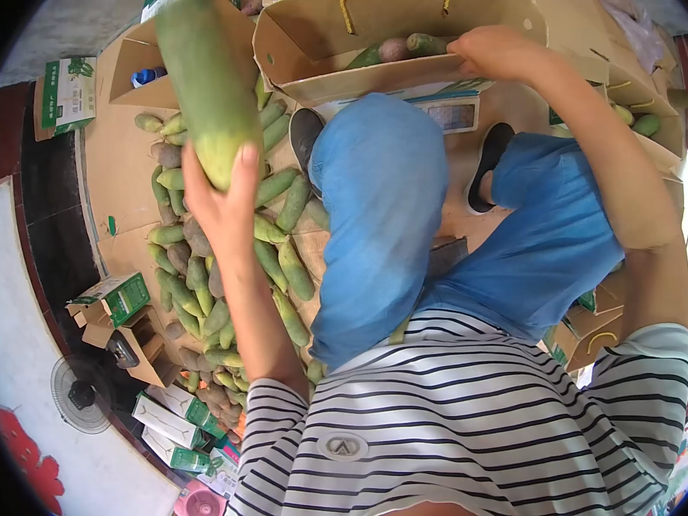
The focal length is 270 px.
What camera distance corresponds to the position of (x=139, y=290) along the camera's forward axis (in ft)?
3.00

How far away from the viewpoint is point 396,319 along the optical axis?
1.074 ft

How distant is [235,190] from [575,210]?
341mm

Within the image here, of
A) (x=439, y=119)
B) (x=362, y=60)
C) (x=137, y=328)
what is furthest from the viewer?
(x=137, y=328)

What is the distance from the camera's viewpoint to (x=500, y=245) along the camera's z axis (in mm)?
330

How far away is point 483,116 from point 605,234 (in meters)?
0.48

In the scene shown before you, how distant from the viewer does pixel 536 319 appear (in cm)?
29.8

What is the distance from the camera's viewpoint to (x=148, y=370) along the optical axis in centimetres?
90.6

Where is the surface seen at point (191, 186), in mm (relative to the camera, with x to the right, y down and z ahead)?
(-135, -62, 199)

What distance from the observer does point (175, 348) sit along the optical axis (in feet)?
3.38

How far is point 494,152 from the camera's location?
1.599 feet

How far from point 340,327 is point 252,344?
11.4 centimetres

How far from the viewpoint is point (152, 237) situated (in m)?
0.78

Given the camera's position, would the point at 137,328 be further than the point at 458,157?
Yes

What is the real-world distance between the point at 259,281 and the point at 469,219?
56.8 centimetres

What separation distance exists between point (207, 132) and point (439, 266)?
458 mm

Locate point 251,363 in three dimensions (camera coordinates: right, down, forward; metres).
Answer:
(-0.117, 0.132, 0.299)

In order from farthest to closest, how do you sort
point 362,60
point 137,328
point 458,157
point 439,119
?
1. point 137,328
2. point 458,157
3. point 439,119
4. point 362,60

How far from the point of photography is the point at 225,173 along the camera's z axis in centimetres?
19.1

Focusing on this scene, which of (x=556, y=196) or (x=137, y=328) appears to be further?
(x=137, y=328)

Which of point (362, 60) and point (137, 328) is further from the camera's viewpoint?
point (137, 328)

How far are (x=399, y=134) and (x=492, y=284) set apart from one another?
260 mm

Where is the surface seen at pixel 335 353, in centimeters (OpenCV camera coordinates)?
(-1.3, 13.9, 36.9)
